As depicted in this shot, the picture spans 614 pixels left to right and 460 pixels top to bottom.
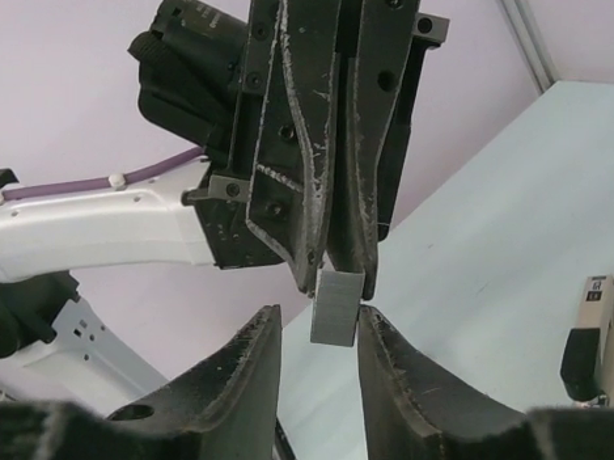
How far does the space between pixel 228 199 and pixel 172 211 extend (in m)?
0.04

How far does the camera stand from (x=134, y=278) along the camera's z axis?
0.80m

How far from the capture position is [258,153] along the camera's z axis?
0.19 m

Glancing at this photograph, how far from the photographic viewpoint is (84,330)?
17.39 inches

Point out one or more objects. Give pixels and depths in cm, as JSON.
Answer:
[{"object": "black stapler", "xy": [589, 341], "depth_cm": 43.6}, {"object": "small grey staple strip", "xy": [334, 312], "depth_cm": 14.3}]

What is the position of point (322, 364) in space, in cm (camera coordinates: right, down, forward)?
(2.3, 19.3, 72.5)

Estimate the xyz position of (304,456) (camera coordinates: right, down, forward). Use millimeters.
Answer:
(-3, 281, 619)

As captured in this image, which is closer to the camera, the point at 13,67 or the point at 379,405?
the point at 379,405

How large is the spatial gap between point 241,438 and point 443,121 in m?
0.89

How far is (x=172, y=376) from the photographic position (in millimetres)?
874

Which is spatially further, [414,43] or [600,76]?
[600,76]

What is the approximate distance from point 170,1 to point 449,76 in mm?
700

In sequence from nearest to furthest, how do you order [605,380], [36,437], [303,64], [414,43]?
[36,437]
[303,64]
[414,43]
[605,380]

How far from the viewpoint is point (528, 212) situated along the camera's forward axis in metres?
0.69

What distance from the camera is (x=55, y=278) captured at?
0.43 m

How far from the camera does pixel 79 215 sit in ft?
1.11

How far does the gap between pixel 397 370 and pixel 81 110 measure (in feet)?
2.37

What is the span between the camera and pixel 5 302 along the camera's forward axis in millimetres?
384
